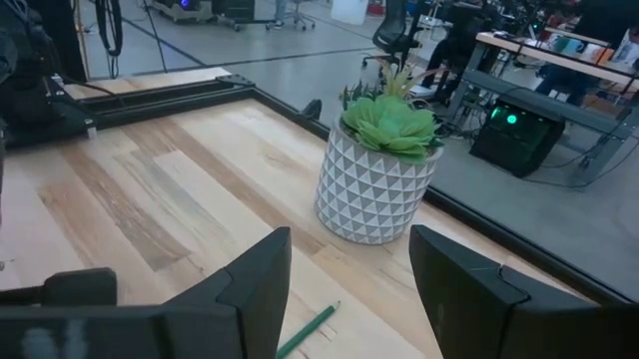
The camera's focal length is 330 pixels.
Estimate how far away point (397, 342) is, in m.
0.306
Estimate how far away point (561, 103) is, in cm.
239.5
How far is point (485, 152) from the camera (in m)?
2.664
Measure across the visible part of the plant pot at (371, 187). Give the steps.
True size ≈ 12.3 cm
Edge pixels: (320, 174), (420, 201)
Apparent size = √((420 - 320)² + (201 - 174)²) = 104 px
